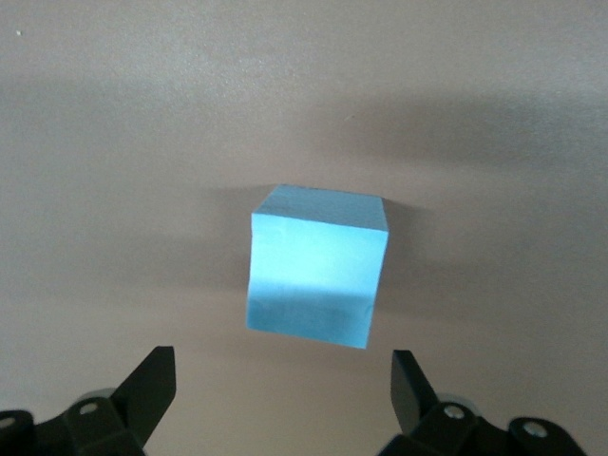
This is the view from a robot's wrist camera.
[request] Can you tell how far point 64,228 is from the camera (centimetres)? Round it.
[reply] about 24 cm
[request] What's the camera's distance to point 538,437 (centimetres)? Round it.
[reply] about 9 cm
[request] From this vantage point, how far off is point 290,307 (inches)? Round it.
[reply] about 6 in
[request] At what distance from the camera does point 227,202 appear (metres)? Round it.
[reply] about 0.22 m
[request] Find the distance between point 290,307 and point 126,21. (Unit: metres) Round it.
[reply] about 0.17 m
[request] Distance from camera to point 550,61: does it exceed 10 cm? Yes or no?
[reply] yes
